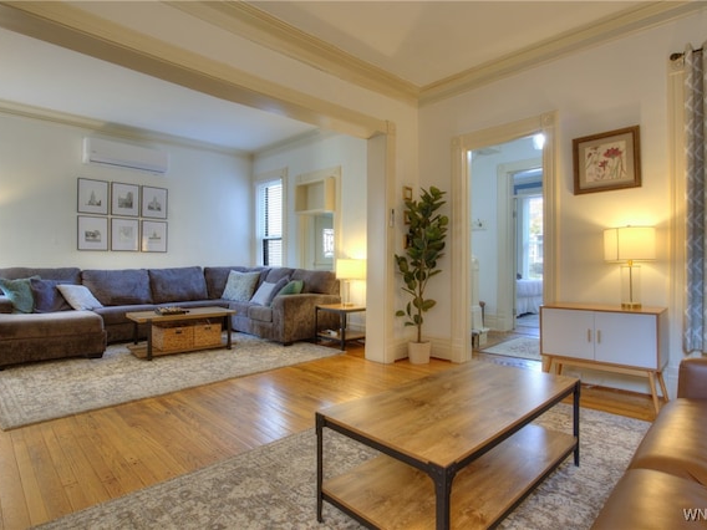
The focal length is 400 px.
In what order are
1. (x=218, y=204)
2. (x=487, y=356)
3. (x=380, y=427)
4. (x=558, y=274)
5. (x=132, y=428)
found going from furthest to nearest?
(x=218, y=204)
(x=487, y=356)
(x=558, y=274)
(x=132, y=428)
(x=380, y=427)

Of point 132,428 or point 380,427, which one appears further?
point 132,428

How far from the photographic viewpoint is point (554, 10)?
9.83ft

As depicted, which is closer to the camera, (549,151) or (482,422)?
(482,422)

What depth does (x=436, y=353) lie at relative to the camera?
4403 millimetres

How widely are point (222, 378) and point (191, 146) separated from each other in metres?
4.54

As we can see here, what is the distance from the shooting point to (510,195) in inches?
230

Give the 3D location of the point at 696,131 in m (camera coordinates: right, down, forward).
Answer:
(2.39, -0.93, 2.74)

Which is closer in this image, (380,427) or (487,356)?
(380,427)

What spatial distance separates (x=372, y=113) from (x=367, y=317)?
7.08 ft

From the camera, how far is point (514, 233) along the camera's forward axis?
19.3 ft

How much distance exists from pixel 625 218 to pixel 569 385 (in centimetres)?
178

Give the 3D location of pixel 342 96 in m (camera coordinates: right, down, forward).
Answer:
(-0.10, -1.60, 3.79)

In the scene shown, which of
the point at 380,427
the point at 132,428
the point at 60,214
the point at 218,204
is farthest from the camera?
the point at 218,204

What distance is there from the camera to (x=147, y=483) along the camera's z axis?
6.31 feet

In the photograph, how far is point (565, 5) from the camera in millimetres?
2934

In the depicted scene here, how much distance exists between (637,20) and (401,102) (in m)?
2.15

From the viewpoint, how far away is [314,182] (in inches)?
246

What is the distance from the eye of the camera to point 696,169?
2743mm

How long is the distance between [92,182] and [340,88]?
4085 mm

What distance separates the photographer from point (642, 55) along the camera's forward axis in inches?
118

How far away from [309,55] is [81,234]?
4285 mm

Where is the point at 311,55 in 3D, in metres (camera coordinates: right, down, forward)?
(-0.36, -1.83, 3.48)
